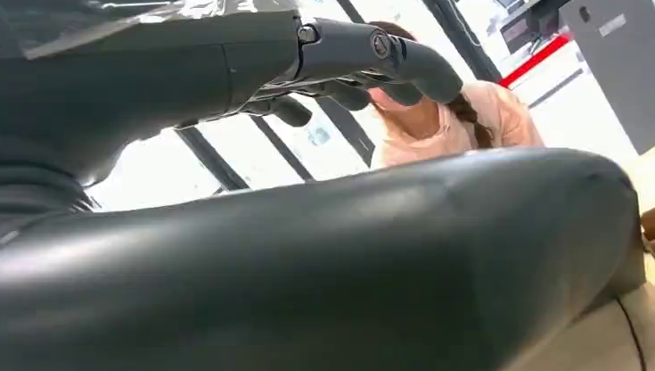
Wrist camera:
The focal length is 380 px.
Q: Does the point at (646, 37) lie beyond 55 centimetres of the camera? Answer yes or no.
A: yes
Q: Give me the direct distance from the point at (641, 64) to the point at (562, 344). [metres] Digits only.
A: 1.063
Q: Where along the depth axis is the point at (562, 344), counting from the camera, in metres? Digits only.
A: 0.475
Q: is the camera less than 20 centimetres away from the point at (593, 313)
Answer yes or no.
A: no
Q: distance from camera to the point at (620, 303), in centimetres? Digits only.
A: 45.9
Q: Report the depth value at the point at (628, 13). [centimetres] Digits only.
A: 105.3
